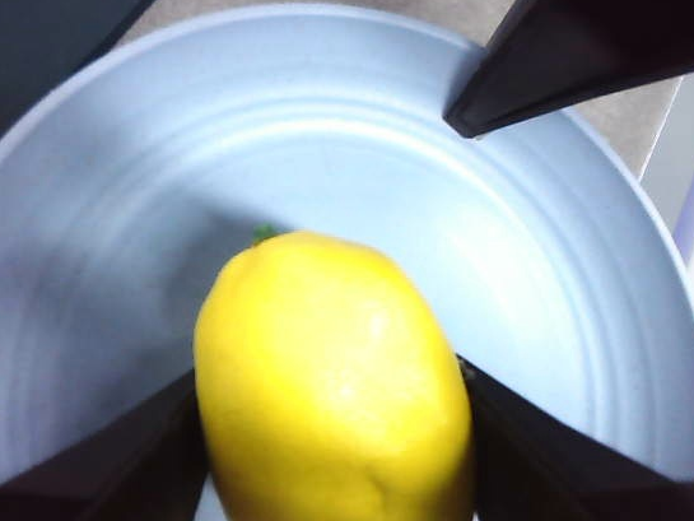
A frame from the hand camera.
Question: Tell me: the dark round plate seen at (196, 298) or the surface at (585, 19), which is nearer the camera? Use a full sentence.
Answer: I don't see the dark round plate anywhere in the frame.

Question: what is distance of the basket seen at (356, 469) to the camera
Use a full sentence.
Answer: No basket in view, so I can't say.

Question: At which pixel can you see the plate, and how far away, in cm?
Answer: (427, 181), 21.2 cm

Question: At which pixel can you see a lemon, and how far away, in cm?
Answer: (331, 398), 9.1 cm

